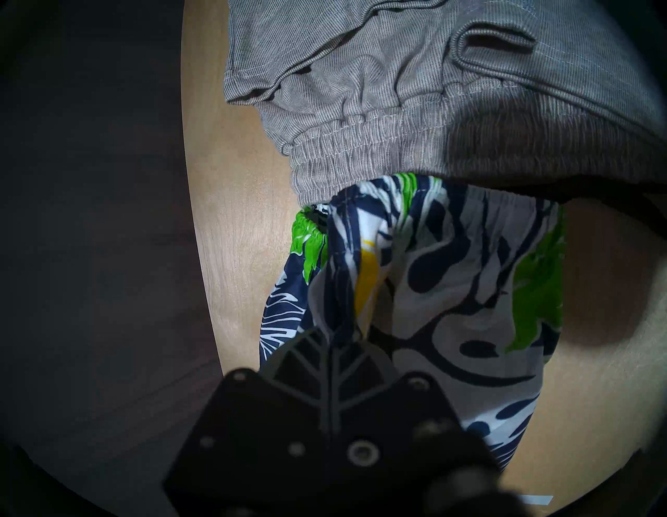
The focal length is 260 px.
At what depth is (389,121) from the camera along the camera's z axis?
133mm

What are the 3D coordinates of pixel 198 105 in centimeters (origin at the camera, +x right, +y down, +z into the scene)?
(-14.1, -16.3, 24.9)

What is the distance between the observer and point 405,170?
13.8 cm

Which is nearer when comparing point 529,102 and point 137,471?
point 529,102

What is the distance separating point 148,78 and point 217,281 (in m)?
0.762

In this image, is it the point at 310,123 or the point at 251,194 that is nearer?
the point at 310,123

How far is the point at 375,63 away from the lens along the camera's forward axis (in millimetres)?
126

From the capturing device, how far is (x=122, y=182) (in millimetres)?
617

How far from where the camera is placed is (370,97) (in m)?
0.129

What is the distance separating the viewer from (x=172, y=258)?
75.6cm

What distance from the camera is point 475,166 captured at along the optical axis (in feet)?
0.375

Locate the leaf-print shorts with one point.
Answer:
[451,289]

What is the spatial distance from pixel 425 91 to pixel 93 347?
2.869ft

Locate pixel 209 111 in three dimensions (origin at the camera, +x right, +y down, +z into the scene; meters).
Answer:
(-0.123, -0.149, 0.241)

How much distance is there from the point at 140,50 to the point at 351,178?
2.951 ft

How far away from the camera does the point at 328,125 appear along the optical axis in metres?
0.149

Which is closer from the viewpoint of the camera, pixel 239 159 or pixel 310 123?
pixel 310 123

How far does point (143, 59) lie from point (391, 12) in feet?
2.839
